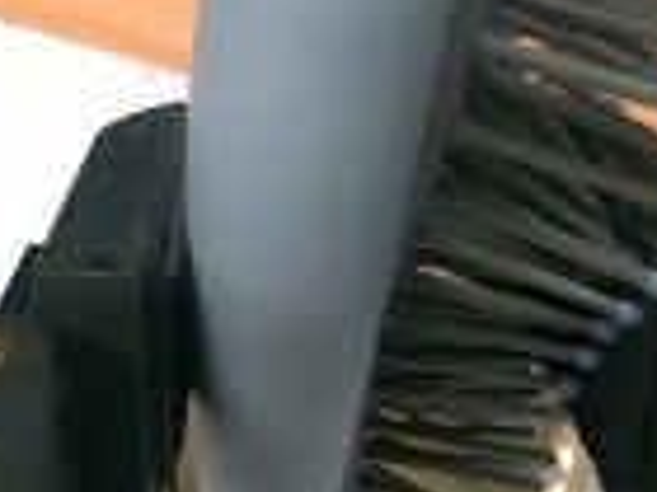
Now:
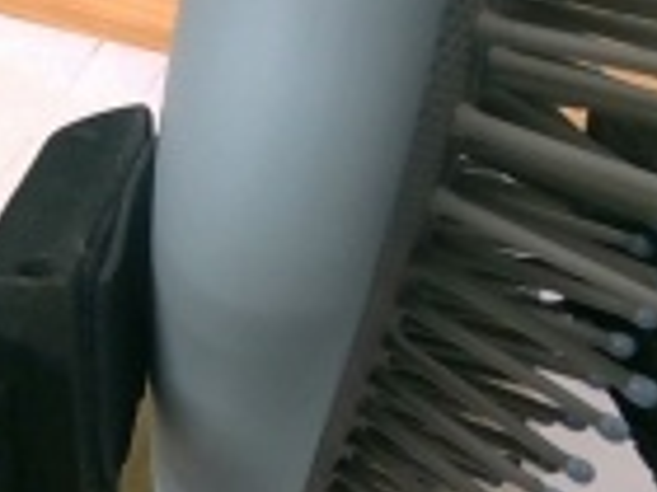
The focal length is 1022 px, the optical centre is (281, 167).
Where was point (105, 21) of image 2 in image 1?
[156, 47]
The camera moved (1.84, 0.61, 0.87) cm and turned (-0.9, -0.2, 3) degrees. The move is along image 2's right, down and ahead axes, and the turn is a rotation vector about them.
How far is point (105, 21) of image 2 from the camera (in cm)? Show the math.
Same point in image 1: (156, 47)
Lens distortion: small
Without the rotation = (156, 47) rotated by (0.9, 0.2, -3) degrees = (153, 37)
Shift in x = 153 − 105 = 48 px
Pixels from centre = 153 − 281 = -128 px
Depth = (focal length × move right − pixels from centre × move ahead) / shift = (1022 × 1.84 − (-128) × 0.87) / 48 = (1880.48 − (-111.36)) / 48 = 1991.84 / 48 = 41.5 cm
